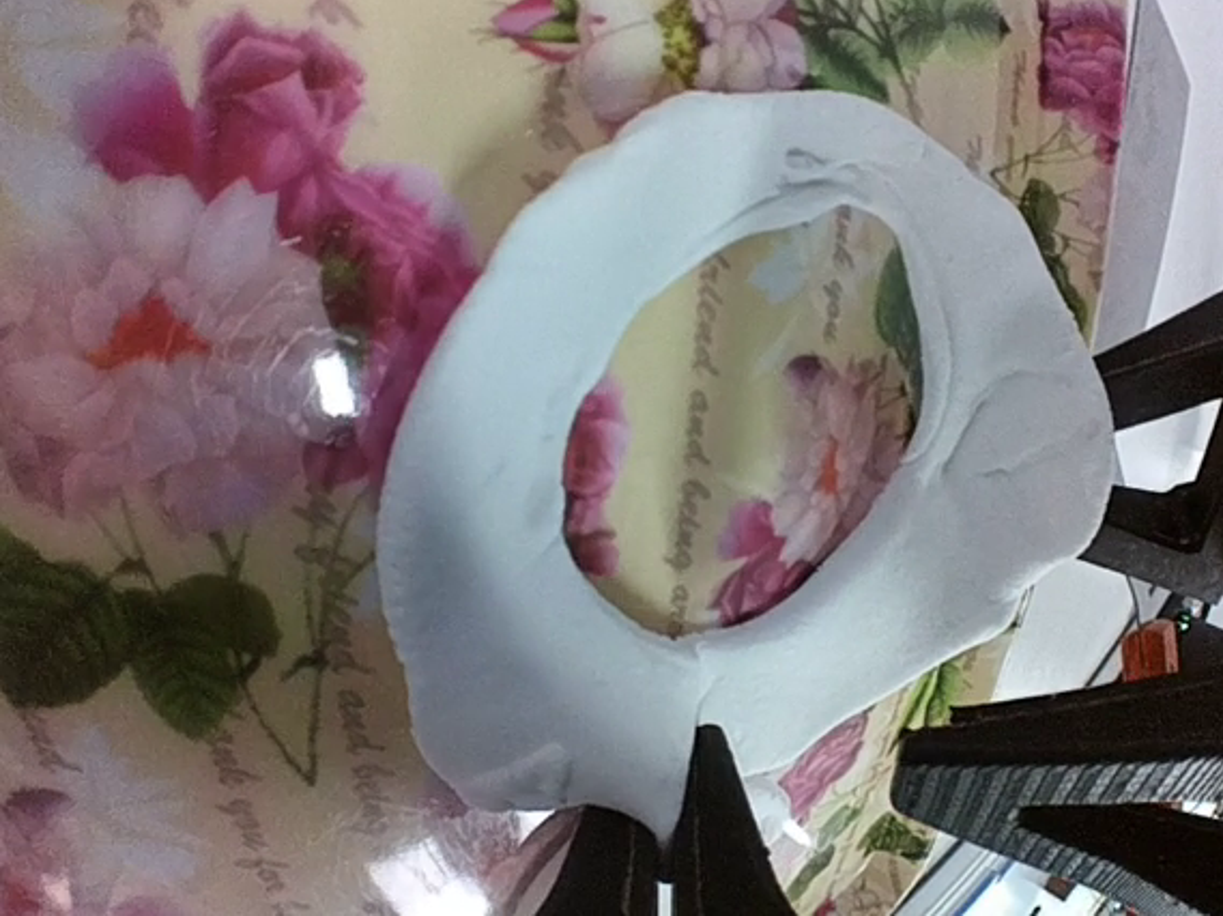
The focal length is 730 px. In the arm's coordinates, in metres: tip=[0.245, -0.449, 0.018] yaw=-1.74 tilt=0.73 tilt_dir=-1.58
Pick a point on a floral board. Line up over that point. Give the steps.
Floral board: pixel (289, 104)
Spot straight below the gripper: (639, 730)
Offset right in the image ≈ -0.034 m
Offset up in the image ≈ 0.085 m
Image right, in the arm's axes = (cos(yaw), sin(yaw)) = (cos(-1.74), sin(-1.74)) = (-0.168, -0.986)
Image up, in the arm's axes = (-sin(yaw), cos(yaw)) = (0.986, -0.168)
Move = offset right × image right + offset up × image up = -0.034 × (-0.168, -0.986) + 0.085 × (0.986, -0.168) = (0.090, 0.019) m
New position = tip + move = (0.245, -0.449) + (0.090, 0.019) = (0.335, -0.430) m
Length of the move = √(0.090² + 0.019²) = 0.092 m
Lined up to begin with (within 0.02 m)? 0.092 ≥ 0.02, so no
